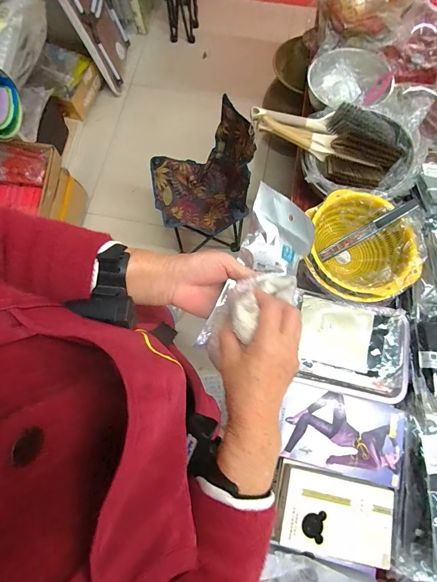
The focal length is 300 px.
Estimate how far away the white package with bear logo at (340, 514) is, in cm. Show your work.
Edges: (276, 499), (392, 532)
True size ≈ 24.1 cm
Size in the image = sqrt((392 - 276)^2 + (532 - 499)^2) = 121 px
Distance = focal length * true size / size in the image = 300 * 24.1 / 121 = 59.8 cm
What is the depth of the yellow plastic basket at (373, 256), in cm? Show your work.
Edges: (303, 260), (424, 260)
True size ≈ 31.0 cm
Size in the image = 424 - 303 = 121 px
Distance = focal length * true size / size in the image = 300 * 31.0 / 121 = 76.9 cm
